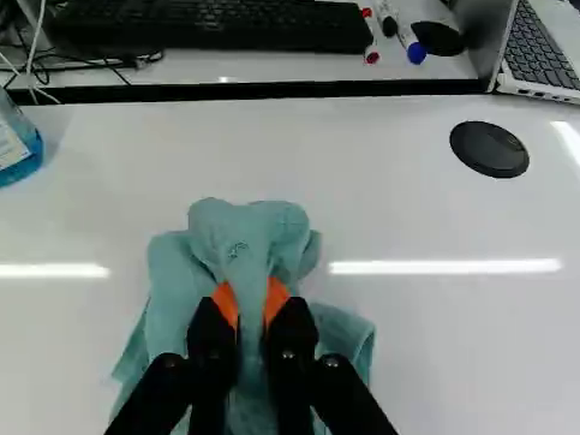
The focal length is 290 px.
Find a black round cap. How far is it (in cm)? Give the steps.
Location: (489, 149)
Endpoints: (451, 134), (529, 165)
Size in pixels = sqrt((529 - 451)^2 + (165 - 134)^2) = 84 px
Real size: about 9.2 cm
Distance from the camera = focal length * real size / size in pixels = 290 * 9.2 / 84 = 31.8 cm
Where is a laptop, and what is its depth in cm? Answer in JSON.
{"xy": [537, 43], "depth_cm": 40.6}
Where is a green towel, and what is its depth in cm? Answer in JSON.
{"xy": [249, 240], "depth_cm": 15.1}
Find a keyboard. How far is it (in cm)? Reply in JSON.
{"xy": [214, 23], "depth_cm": 38.2}
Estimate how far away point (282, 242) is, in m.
0.167
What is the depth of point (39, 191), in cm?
30.0
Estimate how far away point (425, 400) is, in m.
0.215
